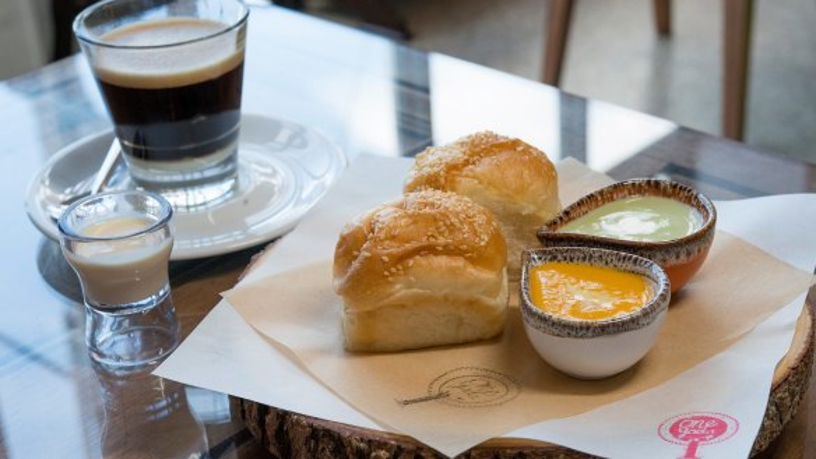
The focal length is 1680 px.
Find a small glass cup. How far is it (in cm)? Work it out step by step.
Position in the image: (123, 275)
Edge pixels: (111, 191), (137, 364)
Apparent span = sqrt((137 - 111)^2 + (364 - 191)^2) = 175 px
Actual span: about 7.3 cm
Distance = focal length * actual span / apparent span = 1680 * 7.3 / 175 = 70.1 cm
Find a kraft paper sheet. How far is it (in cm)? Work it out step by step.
Position in the image: (509, 357)
Edge pixels: (245, 320), (806, 286)
Apparent span = sqrt((806 - 245)^2 + (320 - 286)^2) = 562 px
Actual span: about 21.9 cm
Distance = focal length * actual span / apparent span = 1680 * 21.9 / 562 = 65.5 cm
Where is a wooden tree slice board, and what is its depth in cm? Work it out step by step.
Position in the image: (401, 447)
Edge pixels: (263, 442), (808, 380)
Apparent span = sqrt((808 - 263)^2 + (442 - 380)^2) = 549 px
Actual span: about 20.2 cm
Distance = focal length * actual span / apparent span = 1680 * 20.2 / 549 = 61.8 cm
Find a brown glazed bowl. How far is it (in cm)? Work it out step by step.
Position in the image: (656, 251)
Edge pixels: (547, 222), (713, 236)
Apparent span = sqrt((713 - 547)^2 + (236 - 222)^2) = 167 px
Actual span: about 6.7 cm
Distance = focal length * actual span / apparent span = 1680 * 6.7 / 167 = 67.4 cm
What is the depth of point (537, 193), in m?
0.712
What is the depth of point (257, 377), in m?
0.644
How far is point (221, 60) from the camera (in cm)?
80.1
